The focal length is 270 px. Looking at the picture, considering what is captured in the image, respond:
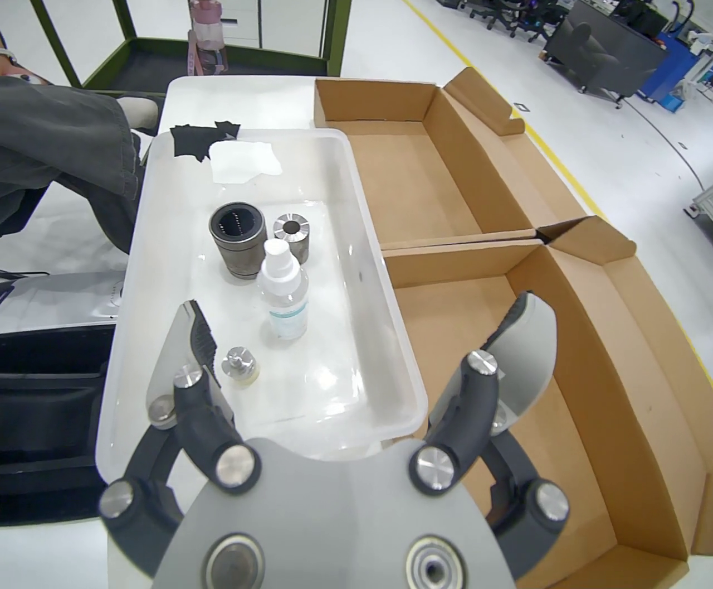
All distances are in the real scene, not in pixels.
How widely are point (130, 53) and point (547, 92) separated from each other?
3.12 m

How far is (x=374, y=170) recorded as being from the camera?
410mm

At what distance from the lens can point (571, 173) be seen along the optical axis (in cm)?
165.1

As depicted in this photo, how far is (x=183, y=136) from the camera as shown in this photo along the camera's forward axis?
0.26m

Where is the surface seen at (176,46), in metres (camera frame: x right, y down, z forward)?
(-0.556, -0.770, 0.802)

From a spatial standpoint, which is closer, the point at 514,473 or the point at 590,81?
the point at 514,473

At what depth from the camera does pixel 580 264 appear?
33.4 centimetres

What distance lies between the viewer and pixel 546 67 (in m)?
2.66

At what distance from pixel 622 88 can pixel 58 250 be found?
15.556 feet

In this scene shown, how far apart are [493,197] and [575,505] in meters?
0.36

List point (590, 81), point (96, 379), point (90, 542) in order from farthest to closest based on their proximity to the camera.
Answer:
point (590, 81), point (96, 379), point (90, 542)

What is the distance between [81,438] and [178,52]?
1.10m

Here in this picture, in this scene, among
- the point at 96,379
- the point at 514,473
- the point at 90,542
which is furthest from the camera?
the point at 96,379

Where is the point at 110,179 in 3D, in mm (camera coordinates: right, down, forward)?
(-401, -176, 428)

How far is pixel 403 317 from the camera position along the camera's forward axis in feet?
1.00

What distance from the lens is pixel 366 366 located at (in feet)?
0.88

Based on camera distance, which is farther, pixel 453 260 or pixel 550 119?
pixel 550 119

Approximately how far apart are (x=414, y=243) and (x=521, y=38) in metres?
4.58

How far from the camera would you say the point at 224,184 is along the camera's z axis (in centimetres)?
31.9

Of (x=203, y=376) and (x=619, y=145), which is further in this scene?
(x=619, y=145)

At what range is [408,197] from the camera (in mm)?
395

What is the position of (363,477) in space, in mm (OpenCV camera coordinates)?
(3, 42, 56)

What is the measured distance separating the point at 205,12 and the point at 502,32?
3995mm
